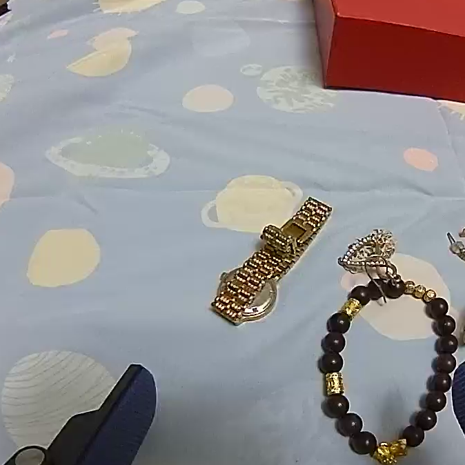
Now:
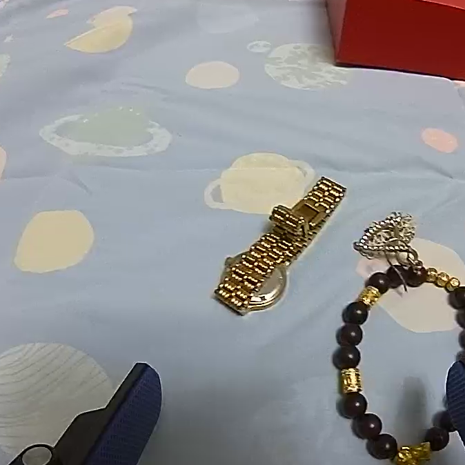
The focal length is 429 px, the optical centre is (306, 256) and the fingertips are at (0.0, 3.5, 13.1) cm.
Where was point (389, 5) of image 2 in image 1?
[375, 31]
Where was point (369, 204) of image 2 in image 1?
[352, 222]
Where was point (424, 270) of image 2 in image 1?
[403, 283]
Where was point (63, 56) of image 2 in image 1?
[65, 78]
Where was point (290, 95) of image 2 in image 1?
[281, 118]
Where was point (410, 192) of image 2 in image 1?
[391, 210]
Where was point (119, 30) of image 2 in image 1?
[118, 54]
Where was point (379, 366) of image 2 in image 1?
[361, 371]
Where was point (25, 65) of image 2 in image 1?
[29, 86]
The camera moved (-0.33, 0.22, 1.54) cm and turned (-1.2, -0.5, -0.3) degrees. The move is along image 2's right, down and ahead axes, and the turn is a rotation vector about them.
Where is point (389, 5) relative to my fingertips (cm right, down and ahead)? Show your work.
Same point in image 1: (375, 31)
Lens distortion: too large to triangulate
Depth ≈ 19.6 cm
Right of the camera ≈ 4.4 cm
Down from the camera ≈ -13.3 cm
Offset = (right, down, depth) - fingertips = (4.4, -13.3, 19.6) - (0.0, 3.5, 13.1) = (4.4, -16.8, 6.5) cm
Between the fingers? no
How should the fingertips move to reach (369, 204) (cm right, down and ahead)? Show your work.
Same point in image 1: (352, 222)
Lens distortion: small
Without the rotation = (352, 222) rotated by (1.2, 0.5, 0.3) degrees = (356, 213)
Shift in x = 356 - 369 = -13 px
Pixels from centre = 356 - 306 = 50 px
Depth = (focal length * move right - pixels from centre * move ahead) / shift = (429 * (-0.33) - 50 * 1.54) / (-13) = (-141.57 - 77) / (-13) = -218.57 / (-13) = 16.8 cm
Right of the camera = (x - centre x) * depth / focal length = (369 - 306) * 16.8 / 429 = 2.5 cm
Down from the camera = (y - centre y) * depth / focal length = (204 - 256) * 16.8 / 429 = -2.0 cm
Offset = (right, down, depth) - fingertips = (2.5, -2.0, 16.8) - (0.0, 3.5, 13.1) = (2.5, -5.5, 3.7) cm
Between the fingers? no
